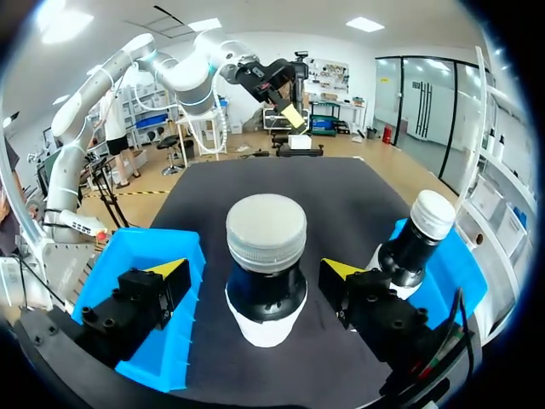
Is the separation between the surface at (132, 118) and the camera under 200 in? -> yes
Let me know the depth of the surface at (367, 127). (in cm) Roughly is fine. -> Its depth is about 379 cm.
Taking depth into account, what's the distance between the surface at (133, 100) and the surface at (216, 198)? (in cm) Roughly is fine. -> It comes to 446 cm.
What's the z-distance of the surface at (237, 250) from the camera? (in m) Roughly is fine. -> Close to 0.08 m.
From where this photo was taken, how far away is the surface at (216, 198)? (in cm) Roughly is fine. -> I'd say 44 cm.
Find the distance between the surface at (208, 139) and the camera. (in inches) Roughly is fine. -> 119 in, roughly.
